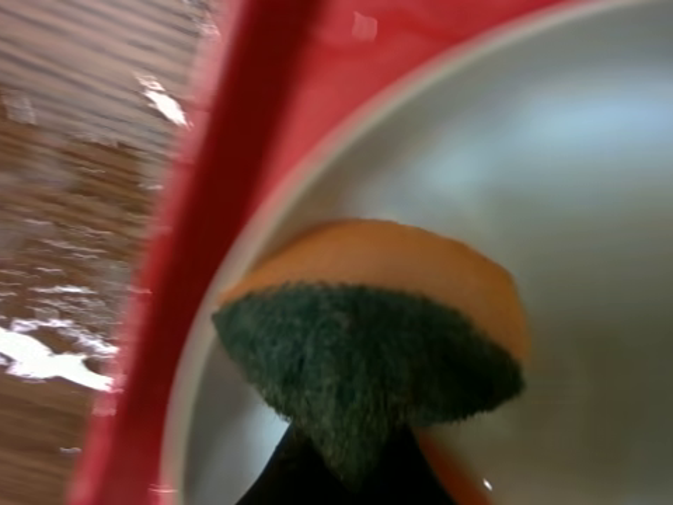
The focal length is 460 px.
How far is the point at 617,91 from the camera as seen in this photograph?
89 mm

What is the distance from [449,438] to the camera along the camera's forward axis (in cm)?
10.3

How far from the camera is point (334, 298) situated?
0.248ft

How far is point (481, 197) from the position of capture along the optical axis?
3.68 inches

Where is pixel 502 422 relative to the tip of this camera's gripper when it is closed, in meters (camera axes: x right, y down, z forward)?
(0.035, 0.005, 0.007)

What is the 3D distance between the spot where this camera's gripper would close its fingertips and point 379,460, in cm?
3.1

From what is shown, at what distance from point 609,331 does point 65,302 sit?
0.122 meters

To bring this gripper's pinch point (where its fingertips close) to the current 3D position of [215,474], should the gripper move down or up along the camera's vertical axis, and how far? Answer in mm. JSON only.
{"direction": "down", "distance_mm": 18}

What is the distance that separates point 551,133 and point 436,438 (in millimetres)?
71

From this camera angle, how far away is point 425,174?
9.3 centimetres

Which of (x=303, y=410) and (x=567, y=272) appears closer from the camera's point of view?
(x=303, y=410)

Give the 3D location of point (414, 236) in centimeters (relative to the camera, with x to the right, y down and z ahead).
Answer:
(1.6, -0.3, 9.2)

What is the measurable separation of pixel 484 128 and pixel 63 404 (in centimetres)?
11.4

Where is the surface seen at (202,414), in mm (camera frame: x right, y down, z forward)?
(-30, 37, 104)

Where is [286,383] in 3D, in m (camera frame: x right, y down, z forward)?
(-0.008, 0.021, 0.074)

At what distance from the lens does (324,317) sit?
74 millimetres

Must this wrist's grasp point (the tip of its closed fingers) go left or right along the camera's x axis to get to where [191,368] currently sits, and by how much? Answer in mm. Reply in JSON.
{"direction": "left", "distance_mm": 35}

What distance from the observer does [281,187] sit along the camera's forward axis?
0.317 feet

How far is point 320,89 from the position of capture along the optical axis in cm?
9.3

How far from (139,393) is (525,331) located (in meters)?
0.087

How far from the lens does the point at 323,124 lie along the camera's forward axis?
94 mm

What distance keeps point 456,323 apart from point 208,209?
0.055 meters

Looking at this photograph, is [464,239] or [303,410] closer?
[303,410]

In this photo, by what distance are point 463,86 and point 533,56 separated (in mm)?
15
